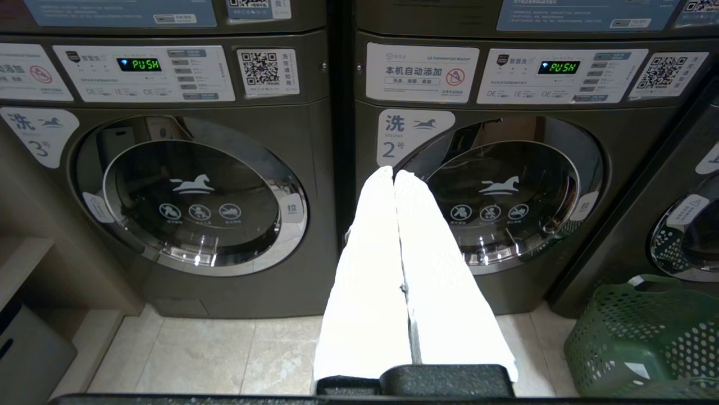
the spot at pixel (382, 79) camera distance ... 0.678 meters.
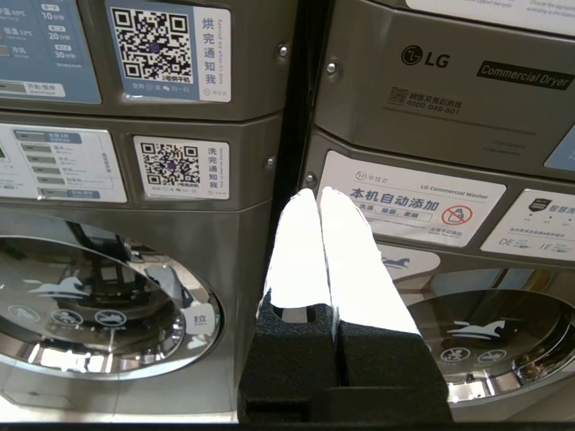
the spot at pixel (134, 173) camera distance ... 0.444 meters.
